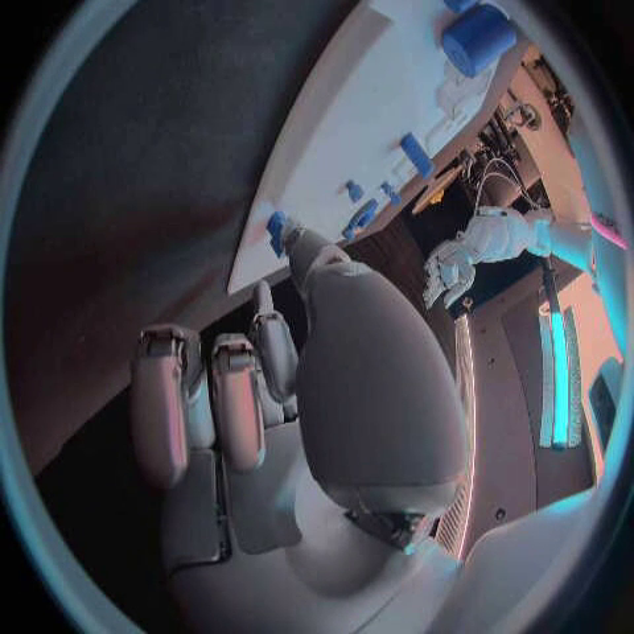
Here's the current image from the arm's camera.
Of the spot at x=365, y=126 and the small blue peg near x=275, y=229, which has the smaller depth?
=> the spot at x=365, y=126
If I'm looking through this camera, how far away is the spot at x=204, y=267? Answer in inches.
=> 5.1 inches
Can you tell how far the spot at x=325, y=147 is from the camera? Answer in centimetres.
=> 9.1 centimetres
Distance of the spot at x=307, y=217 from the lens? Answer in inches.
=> 6.5 inches
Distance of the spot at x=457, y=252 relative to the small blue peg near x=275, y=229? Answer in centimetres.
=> 41.2 centimetres
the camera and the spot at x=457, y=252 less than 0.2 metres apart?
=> no
